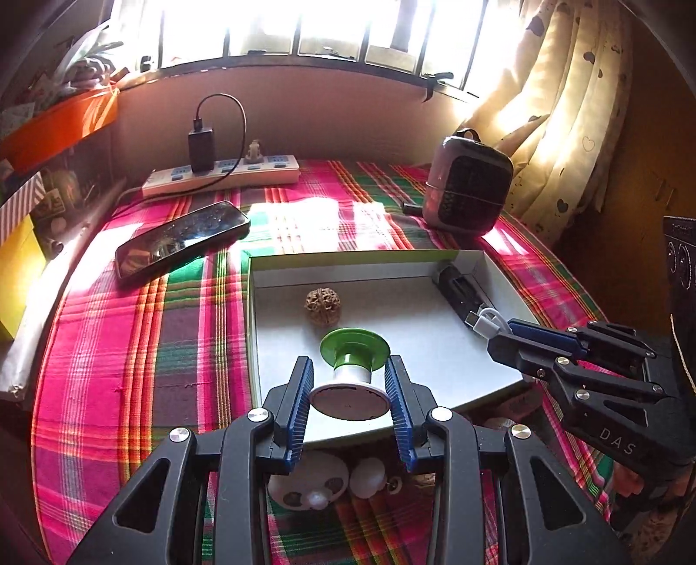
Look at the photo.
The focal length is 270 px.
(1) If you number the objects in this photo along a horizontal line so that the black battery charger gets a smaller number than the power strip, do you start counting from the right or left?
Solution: right
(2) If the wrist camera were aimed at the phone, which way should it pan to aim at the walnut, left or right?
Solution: right
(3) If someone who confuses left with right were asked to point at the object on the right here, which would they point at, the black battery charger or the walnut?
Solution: the walnut
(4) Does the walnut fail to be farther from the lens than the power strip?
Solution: yes
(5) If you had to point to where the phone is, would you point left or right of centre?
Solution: left
